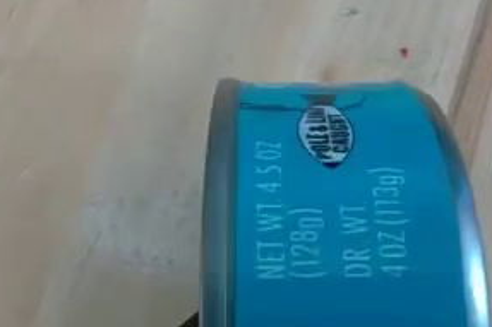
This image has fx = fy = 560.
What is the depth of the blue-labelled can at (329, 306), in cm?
6.7
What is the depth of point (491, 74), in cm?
15.7
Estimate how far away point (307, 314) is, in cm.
6.4
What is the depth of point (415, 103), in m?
0.081
